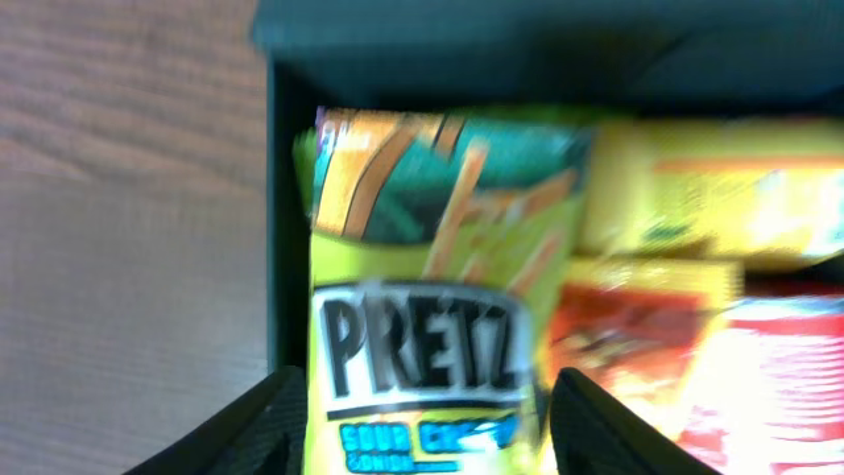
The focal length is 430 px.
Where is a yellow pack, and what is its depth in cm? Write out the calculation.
Location: (446, 191)
Opposite edges: (314, 290), (554, 305)
Apparent size = sqrt((554 - 314)^2 + (305 - 290)^2) = 240 px
Real size ≈ 7.1 cm
Depth = focal length * real size / apparent size = 430 * 7.1 / 240 = 12.7 cm
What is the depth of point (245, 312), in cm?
20.6
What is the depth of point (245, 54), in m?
0.205
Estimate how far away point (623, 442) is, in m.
0.062
